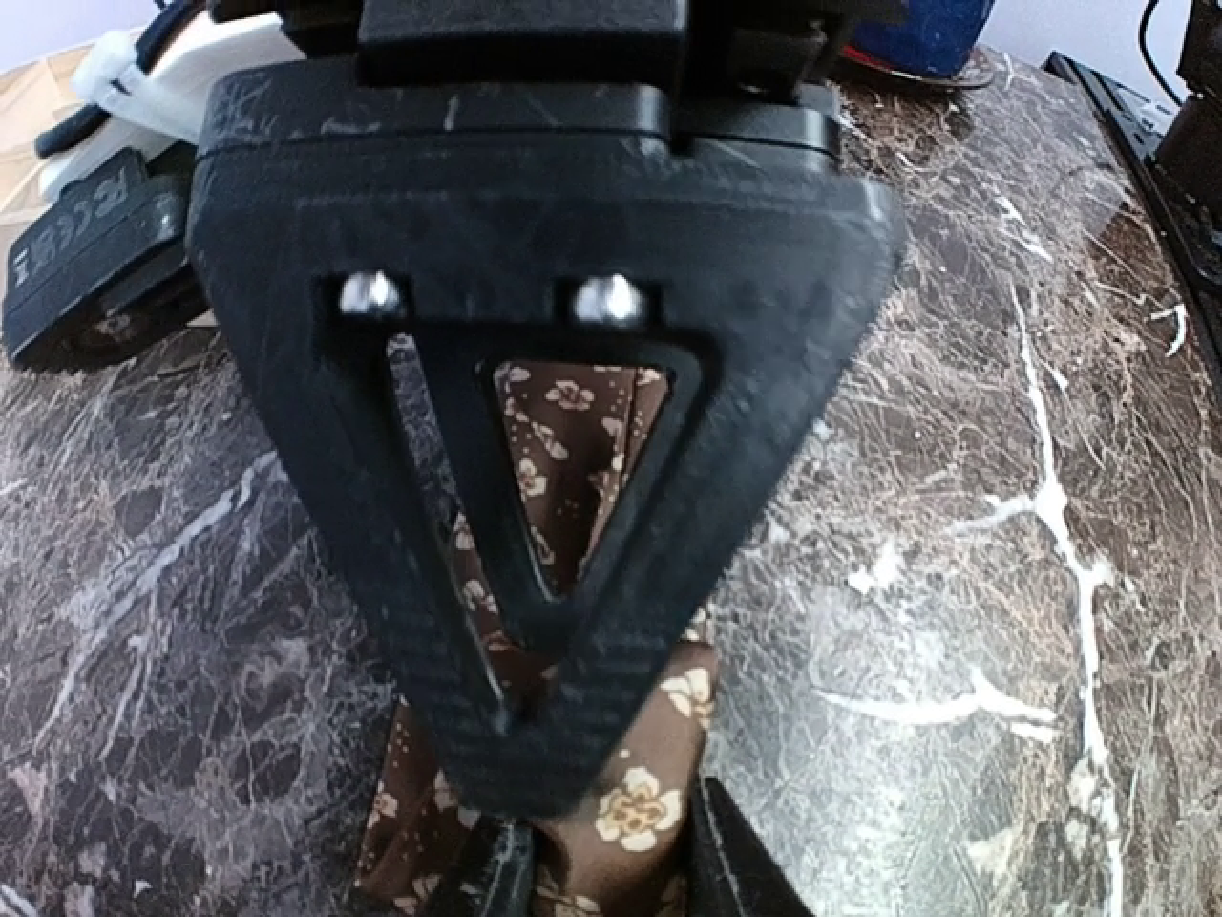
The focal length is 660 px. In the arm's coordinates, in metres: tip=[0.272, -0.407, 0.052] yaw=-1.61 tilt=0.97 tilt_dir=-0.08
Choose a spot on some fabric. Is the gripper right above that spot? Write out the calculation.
Fabric: at (579, 421)
Spot straight below the gripper: (610, 808)
Gap right in the picture ≈ -0.005 m
Gap up in the picture ≈ 0.093 m
Picture right, in the arm's axes = (cos(yaw), sin(yaw)) = (cos(-1.61), sin(-1.61)) = (-0.039, -0.999)
Picture up, in the arm's axes = (-sin(yaw), cos(yaw)) = (0.999, -0.039)
Move = gap right * picture right + gap up * picture up = -0.005 * (-0.039, -0.999) + 0.093 * (0.999, -0.039) = (0.093, 0.001) m
Goal = tip + move = (0.272, -0.407) + (0.093, 0.001) = (0.365, -0.406) m
Length of the move = sqrt(0.093^2 + 0.001^2) = 0.093 m
Lined up (within 0.02 m)? 0.093 >= 0.02, so no
